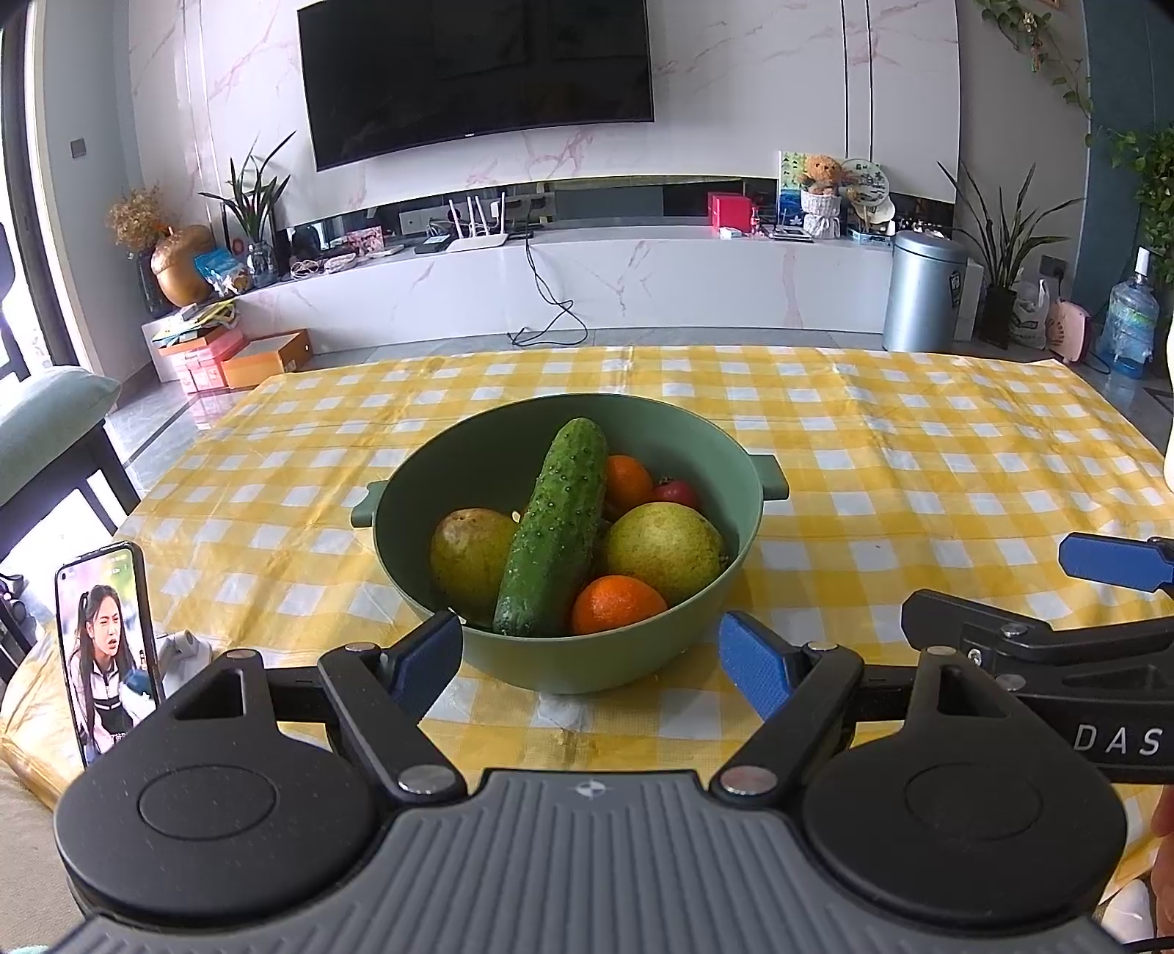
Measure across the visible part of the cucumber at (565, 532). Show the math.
True size ≈ 3.7 cm
Opposite edges: (522, 518), (595, 542)
Size in pixels = √((595 - 522)² + (542 - 518)²) = 77 px
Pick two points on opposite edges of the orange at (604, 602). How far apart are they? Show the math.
True size ≈ 3.8 cm
Opposite edges: (572, 610), (656, 591)
Size in pixels = √((656 - 572)² + (610 - 591)²) = 86 px
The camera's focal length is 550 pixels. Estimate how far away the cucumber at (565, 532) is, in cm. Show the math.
Depth = focal length × true size / size in pixels = 550 × 3.7 / 77 = 26.4 cm
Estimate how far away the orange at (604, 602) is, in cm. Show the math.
Depth = focal length × true size / size in pixels = 550 × 3.8 / 86 = 24.3 cm
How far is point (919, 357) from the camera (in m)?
0.567
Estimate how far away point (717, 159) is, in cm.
158.6
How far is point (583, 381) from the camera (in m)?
0.540
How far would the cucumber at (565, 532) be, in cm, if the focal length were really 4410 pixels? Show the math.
Depth = focal length × true size / size in pixels = 4410 × 3.7 / 77 = 211.9 cm
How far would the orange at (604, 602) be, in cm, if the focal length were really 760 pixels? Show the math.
Depth = focal length × true size / size in pixels = 760 × 3.8 / 86 = 33.6 cm
